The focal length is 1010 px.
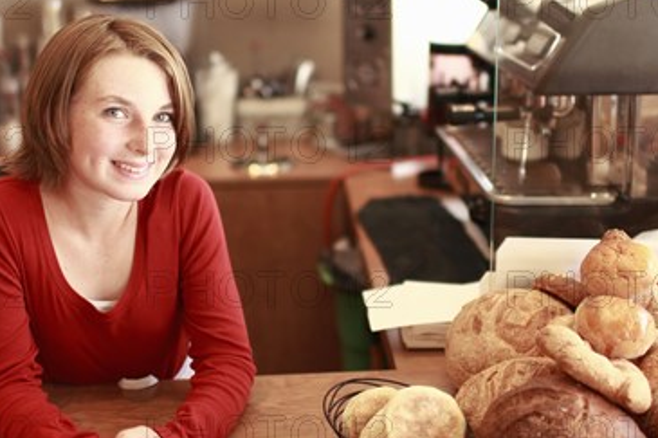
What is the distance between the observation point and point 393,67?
278 centimetres

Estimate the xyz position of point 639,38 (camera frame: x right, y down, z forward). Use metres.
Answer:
(0.47, -0.27, 1.52)

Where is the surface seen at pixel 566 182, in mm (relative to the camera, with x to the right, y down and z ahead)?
(405, -62, 1714)

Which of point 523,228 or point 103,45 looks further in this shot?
point 523,228

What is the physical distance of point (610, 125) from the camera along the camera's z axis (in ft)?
5.32

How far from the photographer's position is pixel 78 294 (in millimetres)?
1406

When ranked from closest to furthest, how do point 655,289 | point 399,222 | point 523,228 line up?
point 655,289
point 523,228
point 399,222

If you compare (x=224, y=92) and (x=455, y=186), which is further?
(x=224, y=92)

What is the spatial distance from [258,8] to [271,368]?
113 cm

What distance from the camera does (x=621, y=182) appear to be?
1.64m

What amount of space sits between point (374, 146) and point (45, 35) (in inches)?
41.3

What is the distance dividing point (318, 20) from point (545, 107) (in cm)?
161

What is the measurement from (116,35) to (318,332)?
166cm

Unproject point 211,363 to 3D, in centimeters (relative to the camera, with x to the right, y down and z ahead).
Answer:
(-16, 19, 135)

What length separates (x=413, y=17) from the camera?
8.95 ft

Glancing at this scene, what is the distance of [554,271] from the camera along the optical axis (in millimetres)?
1430

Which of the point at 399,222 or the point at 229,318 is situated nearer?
the point at 229,318

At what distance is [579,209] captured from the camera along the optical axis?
166 centimetres

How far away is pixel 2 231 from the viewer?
1378 mm

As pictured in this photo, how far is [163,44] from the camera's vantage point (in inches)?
54.5

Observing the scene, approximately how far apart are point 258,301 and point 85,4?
101 centimetres

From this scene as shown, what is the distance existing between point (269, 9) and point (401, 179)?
798 mm

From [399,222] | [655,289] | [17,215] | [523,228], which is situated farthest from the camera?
[399,222]
